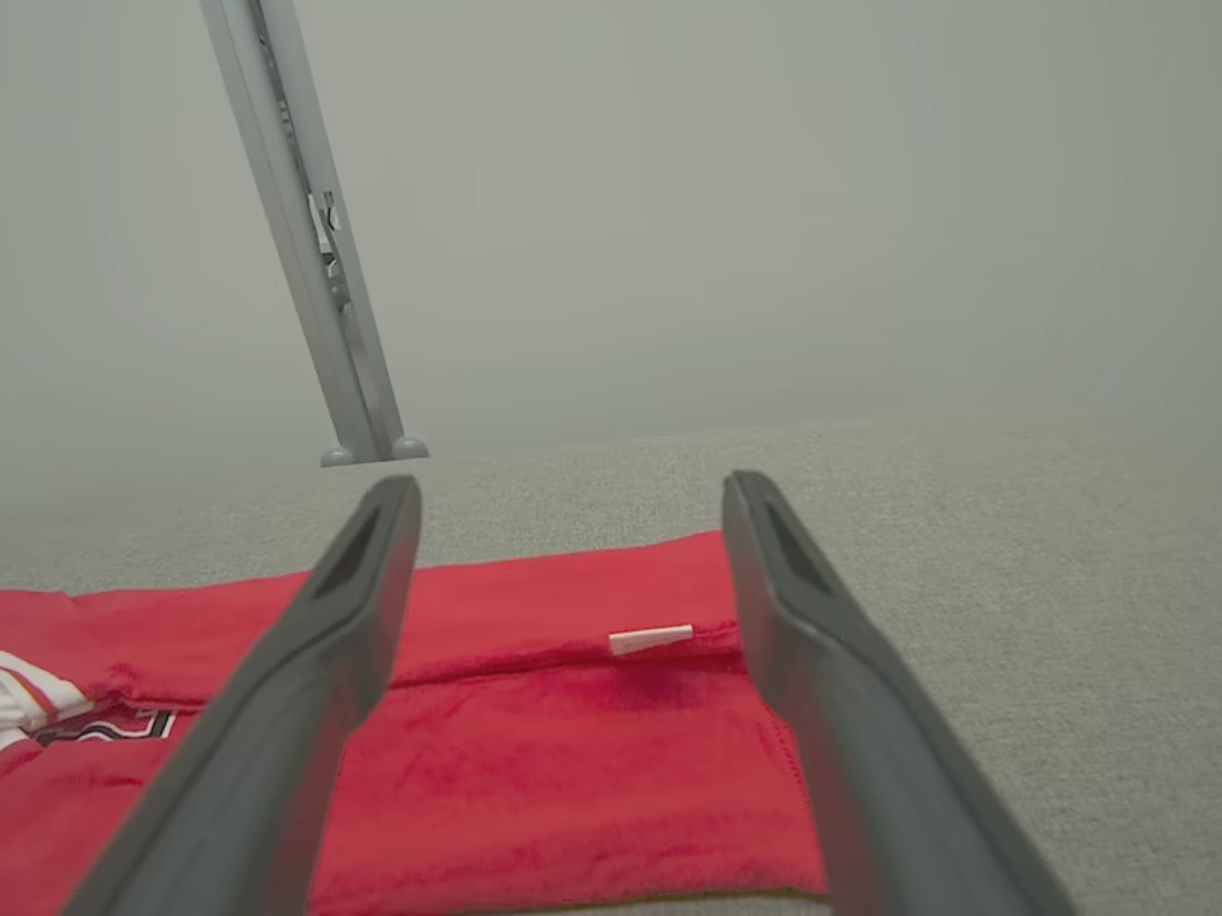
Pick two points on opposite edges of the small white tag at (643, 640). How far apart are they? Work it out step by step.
Physical size ≈ 2.6 cm
Endpoints: (611, 645), (692, 634)
Apparent size = √((692 - 611)² + (645 - 634)²) = 82 px
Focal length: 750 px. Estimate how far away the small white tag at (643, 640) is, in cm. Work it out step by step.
Distance = focal length × physical size / apparent size = 750 × 2.6 / 82 = 23.8 cm
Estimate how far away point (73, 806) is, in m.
0.227
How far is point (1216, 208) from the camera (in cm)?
62.6
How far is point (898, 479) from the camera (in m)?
0.380
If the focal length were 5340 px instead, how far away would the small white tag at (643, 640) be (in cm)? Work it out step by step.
Distance = focal length × physical size / apparent size = 5340 × 2.6 / 82 = 169.3 cm
